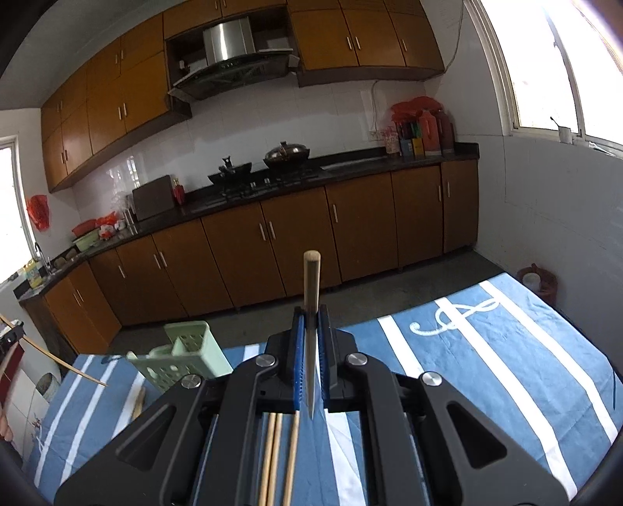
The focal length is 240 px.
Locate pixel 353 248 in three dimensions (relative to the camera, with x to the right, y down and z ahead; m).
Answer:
(0.262, -0.027, 1.477)

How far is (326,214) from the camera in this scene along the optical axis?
1371mm

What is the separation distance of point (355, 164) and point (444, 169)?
620mm

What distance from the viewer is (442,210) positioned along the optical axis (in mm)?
1433

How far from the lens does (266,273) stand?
1.474 meters

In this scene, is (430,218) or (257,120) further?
(257,120)

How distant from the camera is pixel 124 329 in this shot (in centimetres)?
154.2

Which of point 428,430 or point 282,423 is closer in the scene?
point 428,430

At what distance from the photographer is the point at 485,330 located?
1.075 ft

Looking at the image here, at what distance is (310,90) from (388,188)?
1001mm

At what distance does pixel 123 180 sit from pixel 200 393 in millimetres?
2357

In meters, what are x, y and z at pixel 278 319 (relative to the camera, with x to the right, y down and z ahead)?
(-0.207, 0.415, 1.457)

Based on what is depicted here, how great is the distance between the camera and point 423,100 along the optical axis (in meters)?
1.484

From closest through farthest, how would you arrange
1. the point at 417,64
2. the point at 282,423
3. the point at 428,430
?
the point at 428,430 < the point at 282,423 < the point at 417,64

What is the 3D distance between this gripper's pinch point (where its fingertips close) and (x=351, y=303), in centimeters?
137.2

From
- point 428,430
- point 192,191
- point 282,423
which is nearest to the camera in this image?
point 428,430

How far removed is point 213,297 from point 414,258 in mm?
1392

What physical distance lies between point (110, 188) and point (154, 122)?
2.999 ft

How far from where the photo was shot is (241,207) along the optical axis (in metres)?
1.295

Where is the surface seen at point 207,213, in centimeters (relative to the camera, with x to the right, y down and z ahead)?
(-59.5, -22.7, 128.1)

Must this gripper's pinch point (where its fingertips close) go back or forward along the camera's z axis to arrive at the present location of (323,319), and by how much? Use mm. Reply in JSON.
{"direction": "back", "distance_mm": 23}

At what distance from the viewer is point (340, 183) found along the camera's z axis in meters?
1.309

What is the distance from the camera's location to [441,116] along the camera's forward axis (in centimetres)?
137.2

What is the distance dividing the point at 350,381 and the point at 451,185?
1.669m

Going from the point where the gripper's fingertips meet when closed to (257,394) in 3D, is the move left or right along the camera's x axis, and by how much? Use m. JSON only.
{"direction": "left", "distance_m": 0.018}

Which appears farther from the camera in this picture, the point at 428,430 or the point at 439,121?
the point at 439,121

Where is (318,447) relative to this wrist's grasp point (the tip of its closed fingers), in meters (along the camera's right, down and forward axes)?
(0.008, 0.207, 0.100)
